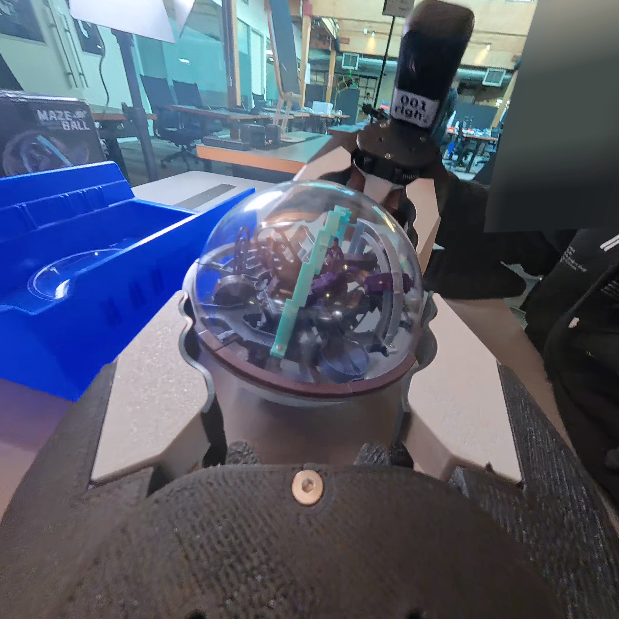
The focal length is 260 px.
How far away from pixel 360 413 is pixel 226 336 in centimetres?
14.2

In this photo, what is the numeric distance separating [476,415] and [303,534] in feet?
0.17

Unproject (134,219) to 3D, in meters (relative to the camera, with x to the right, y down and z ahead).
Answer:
(-0.272, -0.140, 0.403)

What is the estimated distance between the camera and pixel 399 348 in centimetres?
12.9

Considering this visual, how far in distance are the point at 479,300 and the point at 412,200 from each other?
0.23m

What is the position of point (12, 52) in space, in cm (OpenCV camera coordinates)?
(-361.7, -312.7, 315.9)

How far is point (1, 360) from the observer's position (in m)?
0.17

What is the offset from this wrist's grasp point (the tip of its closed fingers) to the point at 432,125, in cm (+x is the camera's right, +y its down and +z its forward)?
(11.2, -15.3, 8.3)

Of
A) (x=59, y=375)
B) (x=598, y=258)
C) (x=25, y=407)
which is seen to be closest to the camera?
(x=59, y=375)

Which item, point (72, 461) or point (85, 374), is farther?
point (85, 374)

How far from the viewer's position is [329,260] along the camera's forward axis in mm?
128

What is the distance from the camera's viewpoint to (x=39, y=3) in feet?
10.54

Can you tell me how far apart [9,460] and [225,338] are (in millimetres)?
173

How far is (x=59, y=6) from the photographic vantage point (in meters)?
3.47

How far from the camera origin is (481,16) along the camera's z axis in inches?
182.20

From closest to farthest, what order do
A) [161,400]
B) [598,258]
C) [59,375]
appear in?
[161,400], [59,375], [598,258]

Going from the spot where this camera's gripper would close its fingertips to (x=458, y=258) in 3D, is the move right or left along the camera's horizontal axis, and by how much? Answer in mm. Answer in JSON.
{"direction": "right", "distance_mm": 229}

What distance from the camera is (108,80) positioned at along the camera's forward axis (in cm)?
431.3

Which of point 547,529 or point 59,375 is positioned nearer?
point 547,529

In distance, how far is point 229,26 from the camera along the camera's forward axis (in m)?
4.13

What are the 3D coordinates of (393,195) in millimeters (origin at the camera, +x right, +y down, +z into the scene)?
(83, -113, 256)

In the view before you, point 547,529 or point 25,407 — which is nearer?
point 547,529

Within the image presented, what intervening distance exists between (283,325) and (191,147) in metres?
4.73

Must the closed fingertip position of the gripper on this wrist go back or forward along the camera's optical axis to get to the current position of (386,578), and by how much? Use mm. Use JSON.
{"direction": "back", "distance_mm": 113}

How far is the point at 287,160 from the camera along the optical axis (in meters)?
0.73

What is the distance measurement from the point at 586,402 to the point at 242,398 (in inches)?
10.86

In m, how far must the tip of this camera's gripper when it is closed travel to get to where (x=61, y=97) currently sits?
0.45
